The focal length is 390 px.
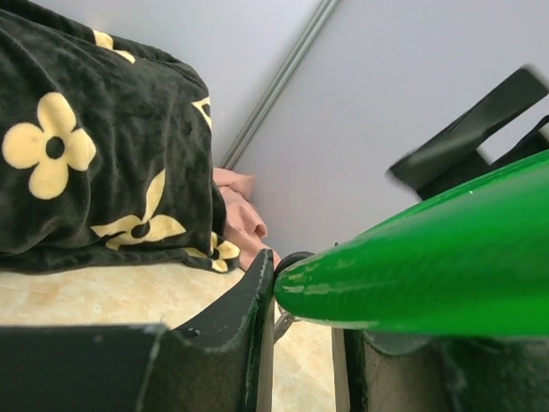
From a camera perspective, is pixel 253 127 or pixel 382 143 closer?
pixel 382 143

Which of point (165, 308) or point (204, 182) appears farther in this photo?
point (204, 182)

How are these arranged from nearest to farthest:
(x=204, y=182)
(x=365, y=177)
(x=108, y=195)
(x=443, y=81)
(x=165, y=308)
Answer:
(x=108, y=195) < (x=165, y=308) < (x=204, y=182) < (x=443, y=81) < (x=365, y=177)

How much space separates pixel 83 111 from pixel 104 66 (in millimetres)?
85

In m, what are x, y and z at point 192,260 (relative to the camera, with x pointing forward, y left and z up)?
(0.723, 0.148, -0.101)

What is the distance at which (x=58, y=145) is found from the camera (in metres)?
0.449

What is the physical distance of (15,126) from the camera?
0.412 m

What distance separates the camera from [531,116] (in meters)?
0.715

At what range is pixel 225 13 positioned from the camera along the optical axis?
797mm

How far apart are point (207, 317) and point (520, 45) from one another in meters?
0.901

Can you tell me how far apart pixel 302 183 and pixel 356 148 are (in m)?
0.166

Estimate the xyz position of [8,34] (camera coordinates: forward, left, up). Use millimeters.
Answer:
(434, 284, 184)

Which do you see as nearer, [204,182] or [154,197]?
[154,197]

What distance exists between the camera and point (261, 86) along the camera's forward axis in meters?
1.009

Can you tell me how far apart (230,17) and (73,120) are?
48.1 centimetres

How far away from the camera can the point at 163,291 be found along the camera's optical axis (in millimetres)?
620

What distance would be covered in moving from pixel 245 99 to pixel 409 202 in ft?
1.594

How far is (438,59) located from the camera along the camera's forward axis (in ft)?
2.696

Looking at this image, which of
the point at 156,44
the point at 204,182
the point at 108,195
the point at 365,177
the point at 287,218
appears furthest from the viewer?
the point at 287,218

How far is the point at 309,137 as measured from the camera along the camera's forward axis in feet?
3.240

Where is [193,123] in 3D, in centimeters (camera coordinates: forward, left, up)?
(65.1, 13.2, 13.6)

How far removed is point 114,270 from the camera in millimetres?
597

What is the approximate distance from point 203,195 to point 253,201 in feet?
1.320
